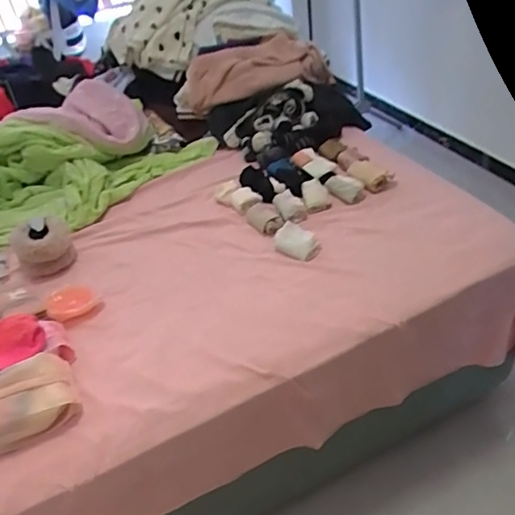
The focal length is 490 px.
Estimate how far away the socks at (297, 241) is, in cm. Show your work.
Endpoints: (276, 232), (317, 253)
True size ~ 11.1 cm
Size in the image = sqrt((317 - 276)**2 + (253 - 232)**2) = 46 px
Distance = focal length * true size / size in the image = 490 * 11.1 / 46 = 118.2 cm
